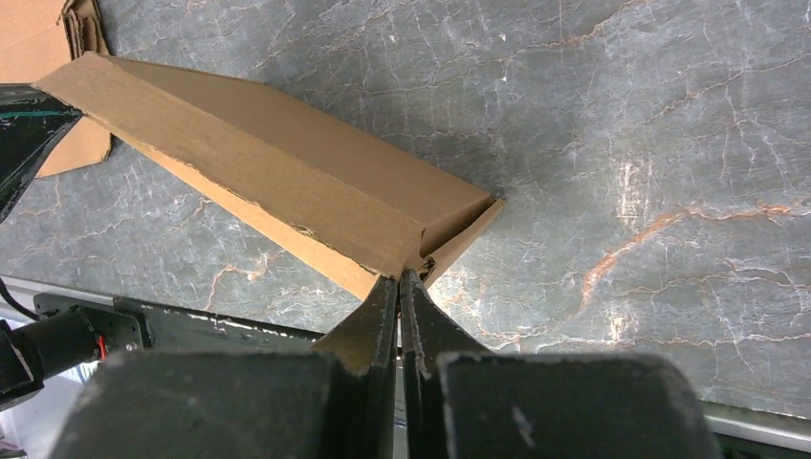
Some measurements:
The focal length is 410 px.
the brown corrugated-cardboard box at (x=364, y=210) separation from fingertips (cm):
3
